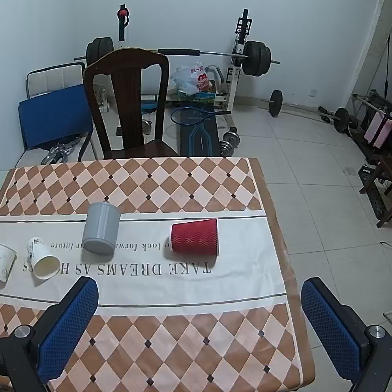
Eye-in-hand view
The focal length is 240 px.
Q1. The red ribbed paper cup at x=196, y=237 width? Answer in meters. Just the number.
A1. 0.104

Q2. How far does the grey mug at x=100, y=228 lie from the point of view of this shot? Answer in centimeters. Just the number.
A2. 49.8

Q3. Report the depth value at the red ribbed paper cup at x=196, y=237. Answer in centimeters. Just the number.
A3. 51.9

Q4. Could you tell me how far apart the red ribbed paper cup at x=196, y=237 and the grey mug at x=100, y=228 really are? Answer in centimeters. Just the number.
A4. 21.1

